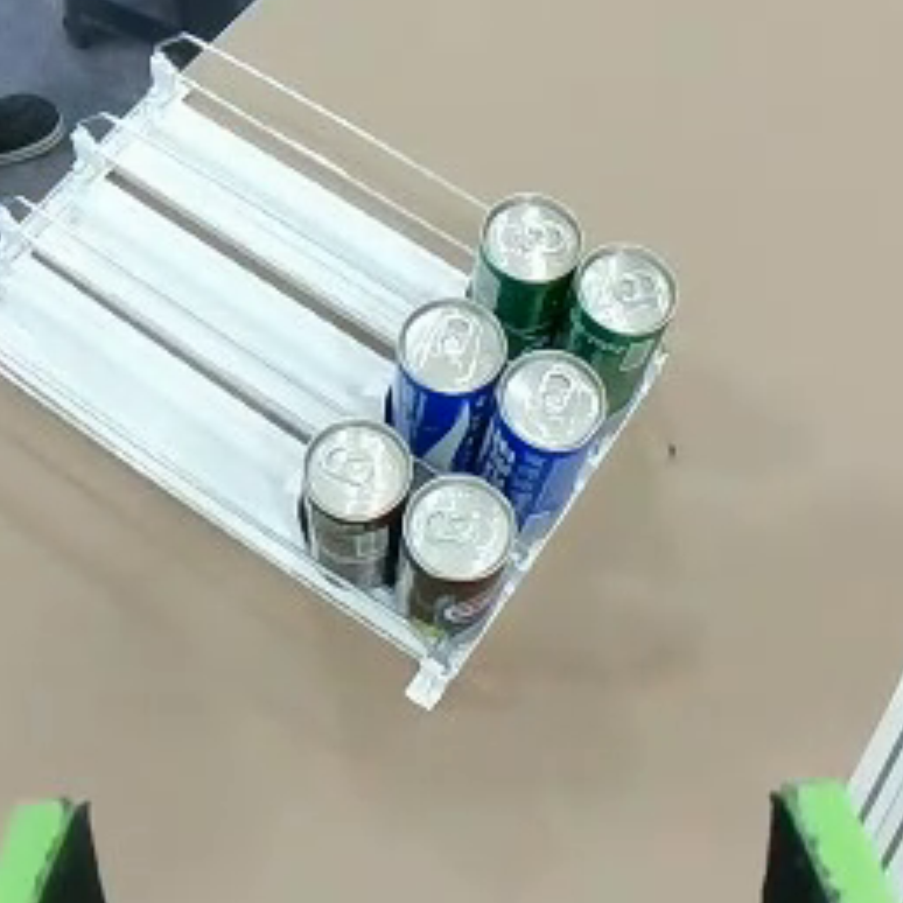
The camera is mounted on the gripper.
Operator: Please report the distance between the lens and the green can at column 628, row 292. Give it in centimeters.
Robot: 60.8 cm
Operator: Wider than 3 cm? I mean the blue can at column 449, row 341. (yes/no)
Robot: yes
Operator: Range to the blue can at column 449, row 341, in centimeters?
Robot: 59.2 cm
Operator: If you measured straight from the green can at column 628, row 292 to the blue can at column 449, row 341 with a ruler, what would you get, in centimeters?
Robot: 9.3 cm
